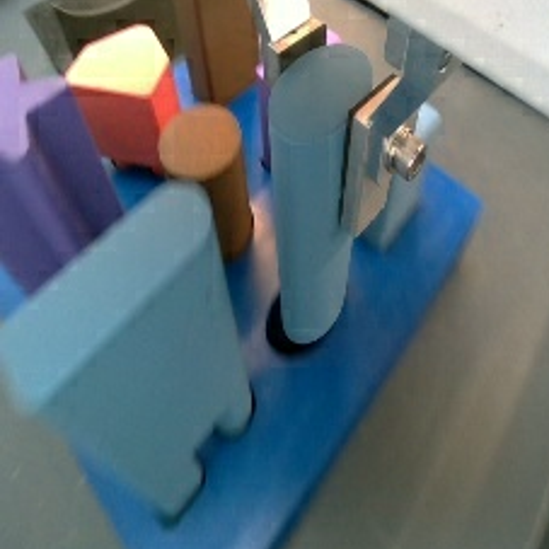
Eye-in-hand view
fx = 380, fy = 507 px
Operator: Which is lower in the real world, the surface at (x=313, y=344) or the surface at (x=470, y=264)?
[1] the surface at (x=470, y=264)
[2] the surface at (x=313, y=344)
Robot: [1]
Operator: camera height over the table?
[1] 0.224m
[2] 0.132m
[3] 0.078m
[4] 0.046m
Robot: [1]
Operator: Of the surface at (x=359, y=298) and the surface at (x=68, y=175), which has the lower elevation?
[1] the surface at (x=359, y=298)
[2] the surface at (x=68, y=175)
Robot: [1]
